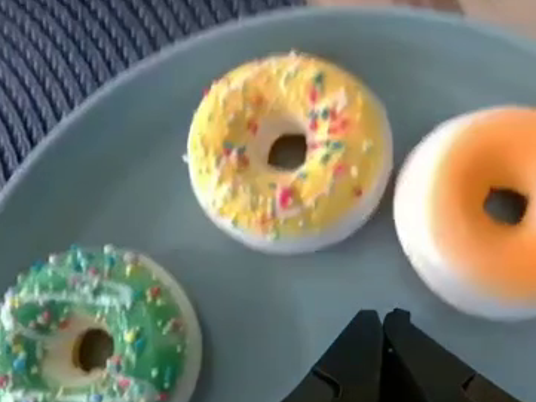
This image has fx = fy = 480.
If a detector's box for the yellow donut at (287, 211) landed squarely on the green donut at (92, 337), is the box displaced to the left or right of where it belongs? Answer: left
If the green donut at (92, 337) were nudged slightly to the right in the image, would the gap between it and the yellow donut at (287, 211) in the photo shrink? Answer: yes
